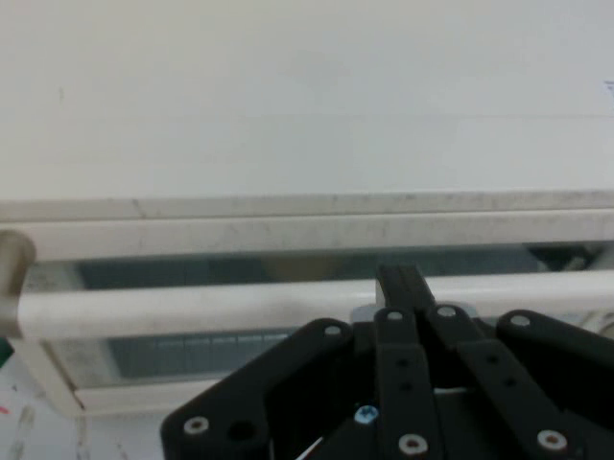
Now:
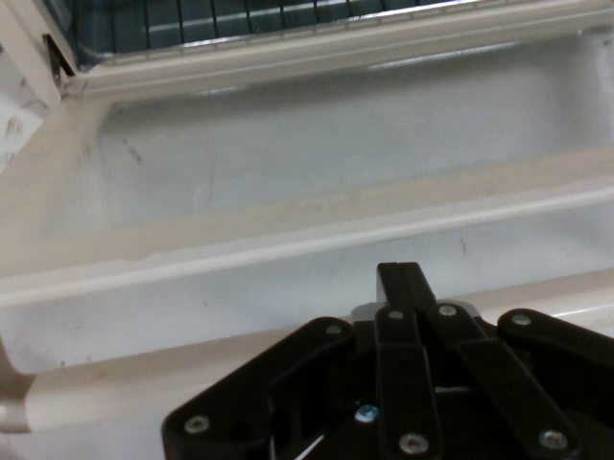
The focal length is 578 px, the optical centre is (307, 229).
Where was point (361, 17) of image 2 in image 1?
hidden
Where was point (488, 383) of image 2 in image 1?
on the gripper
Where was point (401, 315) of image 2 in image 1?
on the gripper
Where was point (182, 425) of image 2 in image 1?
on the gripper
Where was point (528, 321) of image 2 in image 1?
on the gripper
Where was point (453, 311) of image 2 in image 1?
on the gripper
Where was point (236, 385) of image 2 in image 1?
on the gripper
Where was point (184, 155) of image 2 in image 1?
out of view
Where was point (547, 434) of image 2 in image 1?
on the gripper
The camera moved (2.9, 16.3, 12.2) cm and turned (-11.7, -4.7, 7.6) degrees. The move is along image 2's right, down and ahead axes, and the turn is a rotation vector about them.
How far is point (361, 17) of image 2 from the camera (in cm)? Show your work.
Same point in image 1: hidden, so can't triangulate
Depth ≈ 39.7 cm
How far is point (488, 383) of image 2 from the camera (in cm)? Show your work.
Same point in image 1: it moves with the camera, so can't triangulate
Depth ≈ 10.9 cm
